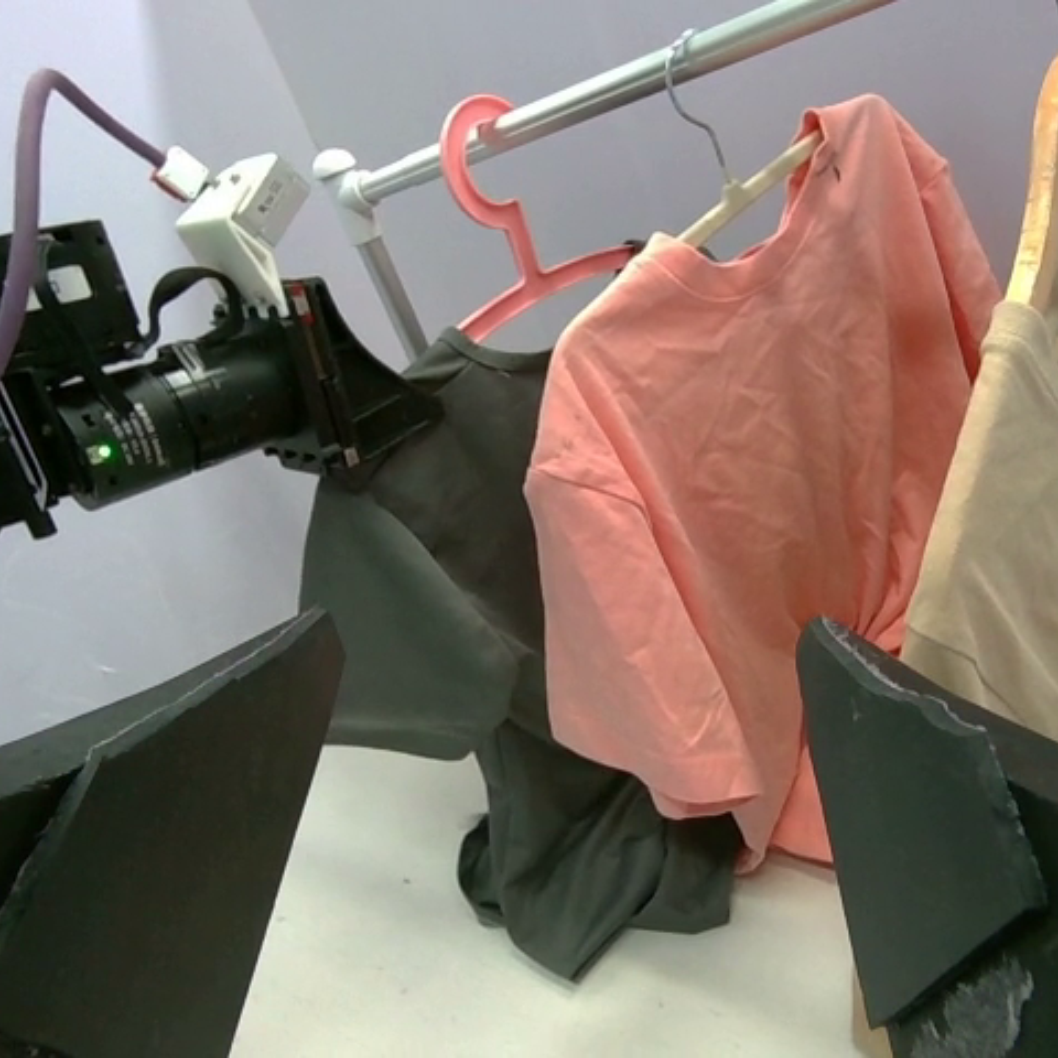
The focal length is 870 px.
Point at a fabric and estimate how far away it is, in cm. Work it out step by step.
Location: (750, 424)
Edges: (648, 785), (837, 105)
Size in pixels = sqrt((837 - 648)^2 + (785 - 105)^2) = 706 px
Physical size ≈ 41.2 cm
Depth = focal length * physical size / size in pixels = 870 * 41.2 / 706 = 50.8 cm
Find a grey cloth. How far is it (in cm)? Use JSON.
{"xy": [422, 563], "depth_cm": 49.0}
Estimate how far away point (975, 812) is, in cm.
8.2
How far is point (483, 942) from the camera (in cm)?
65.0
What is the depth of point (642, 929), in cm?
61.1
